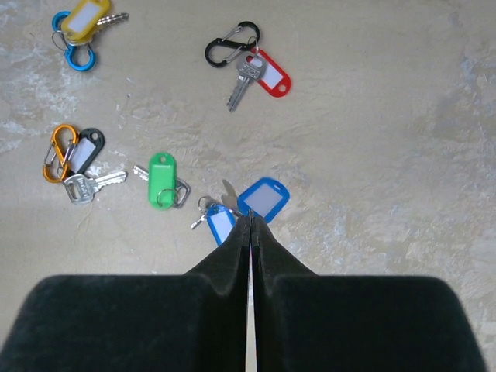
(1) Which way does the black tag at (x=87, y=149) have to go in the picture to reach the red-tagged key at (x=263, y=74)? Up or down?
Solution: up
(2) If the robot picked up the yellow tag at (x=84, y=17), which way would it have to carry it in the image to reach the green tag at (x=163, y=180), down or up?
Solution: down
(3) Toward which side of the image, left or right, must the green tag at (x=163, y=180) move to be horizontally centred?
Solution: right
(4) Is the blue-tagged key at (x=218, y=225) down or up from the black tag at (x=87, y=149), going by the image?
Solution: down
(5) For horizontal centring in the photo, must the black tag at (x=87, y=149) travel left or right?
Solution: right
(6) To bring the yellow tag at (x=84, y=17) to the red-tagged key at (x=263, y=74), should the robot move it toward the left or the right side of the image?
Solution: right
